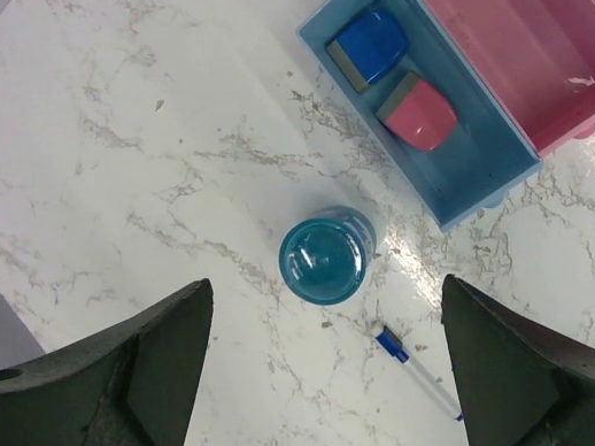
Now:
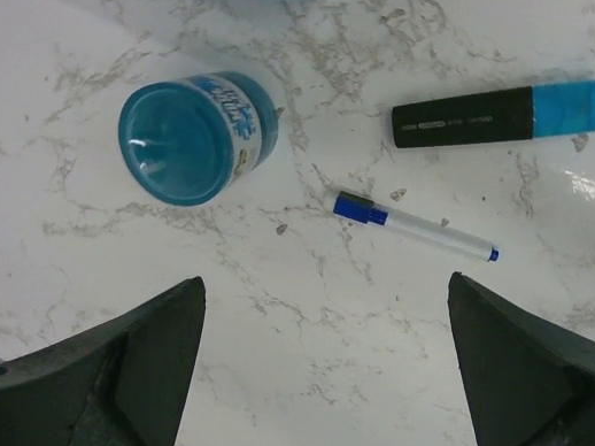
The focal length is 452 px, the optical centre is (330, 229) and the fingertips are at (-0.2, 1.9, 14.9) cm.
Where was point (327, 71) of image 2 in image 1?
[424, 253]
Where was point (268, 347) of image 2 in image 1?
[257, 396]
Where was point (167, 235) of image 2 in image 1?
[234, 279]
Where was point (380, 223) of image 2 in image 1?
[401, 361]
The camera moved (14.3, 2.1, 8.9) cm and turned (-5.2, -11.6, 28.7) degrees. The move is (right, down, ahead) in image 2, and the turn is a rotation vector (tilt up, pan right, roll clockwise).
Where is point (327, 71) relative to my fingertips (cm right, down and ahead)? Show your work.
In image 1: (424, 253)
Lens distortion: small
Without the rotation = (424, 253) rotated by (5.2, 11.6, -28.7) degrees = (511, 139)
Disparity in x = 511 - 327 = 184 px
Pixels from centre = 511 - 330 = 181 px
Depth = (focal length * move right - pixels from centre * move ahead) / disparity = (452 * 14.3 - 181 * 8.9) / 184 = (6463.6 - 1610.9) / 184 = 4852.7 / 184 = 26.4 cm
Right of the camera = (x - centre x) * depth / focal length = (327 - 330) * 26.4 / 452 = -0.2 cm
Down from the camera = (y - centre y) * depth / focal length = (71 - 229) * 26.4 / 452 = -9.2 cm
Offset = (right, down, depth) - fingertips = (-0.2, -9.2, 26.4) - (-0.2, 1.9, 14.9) = (0.0, -11.1, 11.5) cm
Between the fingers? no
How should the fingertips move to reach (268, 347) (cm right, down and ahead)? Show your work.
In image 1: (257, 396)
Lens distortion: small
Without the rotation = (257, 396) rotated by (5.2, 11.6, -28.7) degrees = (423, 345)
Disparity in x = 423 - 268 = 155 px
Pixels from centre = 423 - 330 = 93 px
Depth = (focal length * move right - pixels from centre * move ahead) / disparity = (452 * 14.3 - 93 * 8.9) / 155 = (6463.6 - 827.7) / 155 = 5635.9 / 155 = 36.4 cm
Right of the camera = (x - centre x) * depth / focal length = (268 - 330) * 36.4 / 452 = -5.0 cm
Down from the camera = (y - centre y) * depth / focal length = (347 - 229) * 36.4 / 452 = 9.5 cm
Offset = (right, down, depth) - fingertips = (-5.0, 9.5, 36.4) - (-0.2, 1.9, 14.9) = (-4.8, 7.6, 21.5) cm
Between the fingers? no
